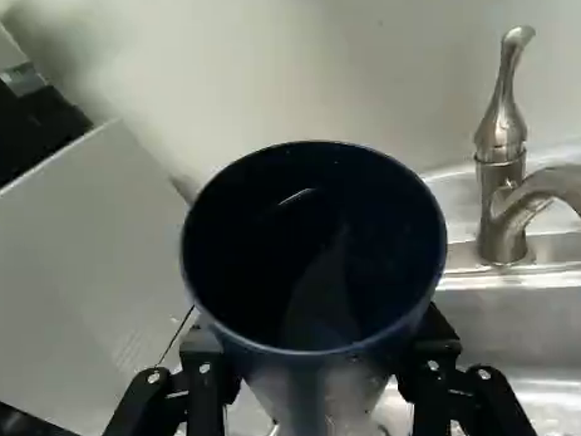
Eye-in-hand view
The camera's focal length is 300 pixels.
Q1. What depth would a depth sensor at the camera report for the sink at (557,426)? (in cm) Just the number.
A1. 36.5

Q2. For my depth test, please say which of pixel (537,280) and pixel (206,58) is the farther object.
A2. pixel (206,58)

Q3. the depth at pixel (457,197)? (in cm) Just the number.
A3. 43.3

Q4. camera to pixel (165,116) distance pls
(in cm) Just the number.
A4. 53.3

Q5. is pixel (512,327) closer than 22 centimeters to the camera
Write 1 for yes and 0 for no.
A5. 0

